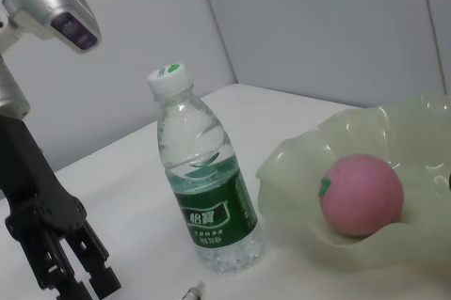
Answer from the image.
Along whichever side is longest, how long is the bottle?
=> Estimated 17.9 cm.
